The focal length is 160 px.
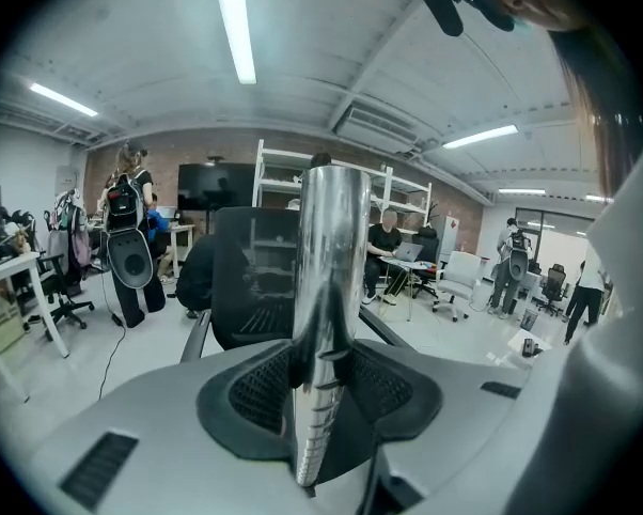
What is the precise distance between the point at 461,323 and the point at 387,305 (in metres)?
1.182

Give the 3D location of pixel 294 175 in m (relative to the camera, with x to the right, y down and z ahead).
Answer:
(-0.500, -1.522, 2.819)

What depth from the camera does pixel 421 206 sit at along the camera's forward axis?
3162mm

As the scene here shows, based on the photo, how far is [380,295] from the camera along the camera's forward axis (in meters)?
2.340

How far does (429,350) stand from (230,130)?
4.447 meters

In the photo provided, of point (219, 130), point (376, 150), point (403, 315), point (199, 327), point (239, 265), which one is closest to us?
point (199, 327)

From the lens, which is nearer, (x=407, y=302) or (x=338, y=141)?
(x=407, y=302)

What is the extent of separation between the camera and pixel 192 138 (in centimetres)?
217.9

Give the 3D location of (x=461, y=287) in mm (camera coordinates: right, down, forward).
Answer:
(2134, 449, 2006)

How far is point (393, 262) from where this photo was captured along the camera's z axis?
1611mm

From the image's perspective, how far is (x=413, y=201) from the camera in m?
3.597

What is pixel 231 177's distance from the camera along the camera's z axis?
2.194 metres

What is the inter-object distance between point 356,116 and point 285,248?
2.856m

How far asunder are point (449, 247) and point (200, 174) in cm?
545.1

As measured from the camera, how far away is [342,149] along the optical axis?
117.75 inches

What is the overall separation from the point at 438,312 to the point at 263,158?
12.064 ft

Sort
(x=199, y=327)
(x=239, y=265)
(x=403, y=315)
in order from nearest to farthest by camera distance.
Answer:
(x=199, y=327), (x=239, y=265), (x=403, y=315)

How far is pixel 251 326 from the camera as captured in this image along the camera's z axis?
50.6 centimetres

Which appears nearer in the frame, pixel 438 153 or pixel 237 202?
pixel 237 202

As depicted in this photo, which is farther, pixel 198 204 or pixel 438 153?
pixel 438 153

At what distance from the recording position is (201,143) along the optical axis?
2.256 m

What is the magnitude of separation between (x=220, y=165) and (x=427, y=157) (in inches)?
183.57

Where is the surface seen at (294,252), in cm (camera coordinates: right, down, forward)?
(-10.2, -1.8, 60.1)
